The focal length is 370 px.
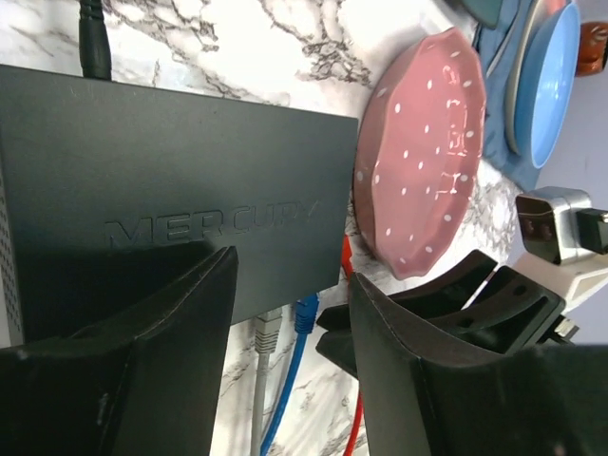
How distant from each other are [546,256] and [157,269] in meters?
0.223

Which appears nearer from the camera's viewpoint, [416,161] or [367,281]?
[367,281]

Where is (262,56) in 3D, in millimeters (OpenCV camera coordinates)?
(-21, -85, 178)

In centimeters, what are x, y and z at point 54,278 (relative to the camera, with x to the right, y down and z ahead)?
(-7.6, 1.4, 11.1)

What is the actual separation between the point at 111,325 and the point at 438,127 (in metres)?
0.302

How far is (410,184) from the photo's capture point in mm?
303

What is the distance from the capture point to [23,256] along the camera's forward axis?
0.103 meters

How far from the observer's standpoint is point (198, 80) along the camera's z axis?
6.17 inches

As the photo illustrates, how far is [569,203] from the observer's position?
209 mm

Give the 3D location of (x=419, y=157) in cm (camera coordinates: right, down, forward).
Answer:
(9.2, -6.2, 30.3)

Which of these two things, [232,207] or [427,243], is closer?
[232,207]

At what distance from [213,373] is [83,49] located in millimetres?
106

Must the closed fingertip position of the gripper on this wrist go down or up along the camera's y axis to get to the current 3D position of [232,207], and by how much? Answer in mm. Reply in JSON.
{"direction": "up", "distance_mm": 29}

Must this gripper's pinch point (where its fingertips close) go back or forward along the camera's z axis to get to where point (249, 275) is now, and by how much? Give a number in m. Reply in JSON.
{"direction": "forward", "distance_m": 0.022}

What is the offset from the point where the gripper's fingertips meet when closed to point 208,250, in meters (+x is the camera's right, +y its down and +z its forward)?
(-0.033, -0.012, 0.002)

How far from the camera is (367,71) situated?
0.790ft

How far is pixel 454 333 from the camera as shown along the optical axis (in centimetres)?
19.2

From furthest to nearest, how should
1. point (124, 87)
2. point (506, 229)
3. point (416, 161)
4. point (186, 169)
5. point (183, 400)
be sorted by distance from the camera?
point (506, 229), point (416, 161), point (186, 169), point (124, 87), point (183, 400)

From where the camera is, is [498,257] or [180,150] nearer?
[180,150]

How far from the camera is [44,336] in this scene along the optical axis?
111mm

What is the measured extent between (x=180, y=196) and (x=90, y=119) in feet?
0.126

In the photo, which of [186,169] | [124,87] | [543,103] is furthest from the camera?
[543,103]

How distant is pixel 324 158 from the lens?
190 mm

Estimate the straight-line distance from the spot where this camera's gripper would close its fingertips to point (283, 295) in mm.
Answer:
47

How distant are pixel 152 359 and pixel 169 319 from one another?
0.017 m

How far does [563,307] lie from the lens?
18.7 centimetres

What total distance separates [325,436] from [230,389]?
0.146 metres
